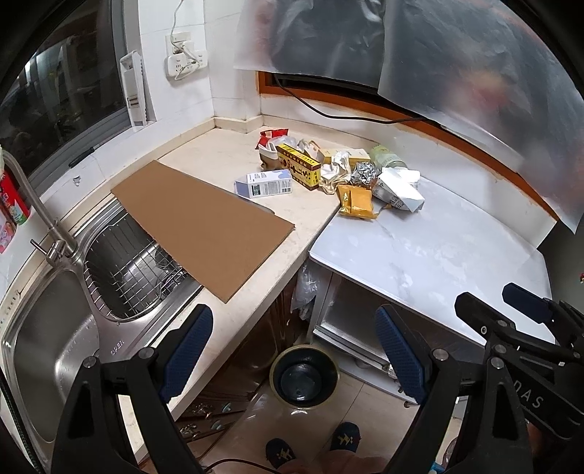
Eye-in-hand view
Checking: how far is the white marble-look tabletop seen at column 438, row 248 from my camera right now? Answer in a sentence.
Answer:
The camera sees the white marble-look tabletop seen at column 438, row 248 at a depth of 352 mm.
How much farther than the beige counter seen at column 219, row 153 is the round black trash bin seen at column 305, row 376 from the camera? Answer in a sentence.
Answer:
Subtracting the depth of the beige counter seen at column 219, row 153 from that of the round black trash bin seen at column 305, row 376 gives 263 mm.
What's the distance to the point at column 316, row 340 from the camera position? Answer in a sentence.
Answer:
Along the camera's viewing axis, the point at column 316, row 340 is 744 mm out.
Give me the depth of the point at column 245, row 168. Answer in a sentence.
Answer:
The depth of the point at column 245, row 168 is 498 mm.
